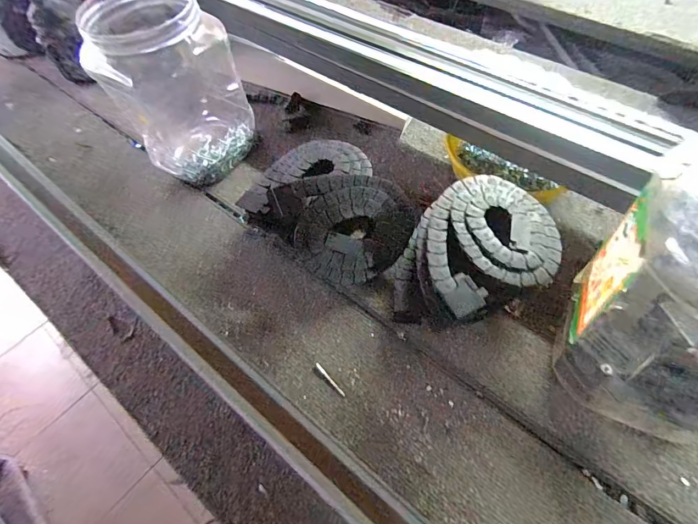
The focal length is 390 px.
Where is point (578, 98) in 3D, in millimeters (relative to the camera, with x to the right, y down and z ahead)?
(299, -212, 487)

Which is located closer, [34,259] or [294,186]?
[294,186]

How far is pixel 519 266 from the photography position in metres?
0.388

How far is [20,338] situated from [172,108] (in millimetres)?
1934

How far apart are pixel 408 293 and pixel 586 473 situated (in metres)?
0.252

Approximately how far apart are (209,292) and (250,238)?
93 millimetres

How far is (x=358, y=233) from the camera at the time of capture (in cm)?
46.8

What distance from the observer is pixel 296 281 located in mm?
522

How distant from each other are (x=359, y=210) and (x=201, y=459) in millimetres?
319

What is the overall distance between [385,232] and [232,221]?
0.246 meters

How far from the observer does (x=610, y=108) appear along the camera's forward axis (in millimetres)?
467

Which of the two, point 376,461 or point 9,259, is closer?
point 376,461

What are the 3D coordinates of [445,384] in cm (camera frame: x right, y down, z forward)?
(10.8, 13.6, 43.4)

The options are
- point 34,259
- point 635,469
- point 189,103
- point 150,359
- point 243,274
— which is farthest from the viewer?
point 189,103

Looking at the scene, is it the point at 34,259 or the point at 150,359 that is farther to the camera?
the point at 34,259

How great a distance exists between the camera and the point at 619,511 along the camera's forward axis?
0.362 meters

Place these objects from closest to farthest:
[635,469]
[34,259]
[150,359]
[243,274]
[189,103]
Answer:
[635,469]
[150,359]
[243,274]
[34,259]
[189,103]

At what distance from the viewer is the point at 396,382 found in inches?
17.40

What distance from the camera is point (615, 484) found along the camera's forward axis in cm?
37.2

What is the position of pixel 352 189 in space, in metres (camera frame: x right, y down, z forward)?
(0.006, -0.087, 0.467)

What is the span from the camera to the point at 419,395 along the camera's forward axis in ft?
1.415

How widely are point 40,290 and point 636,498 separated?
2.456ft

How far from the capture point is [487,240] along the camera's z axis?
402 millimetres
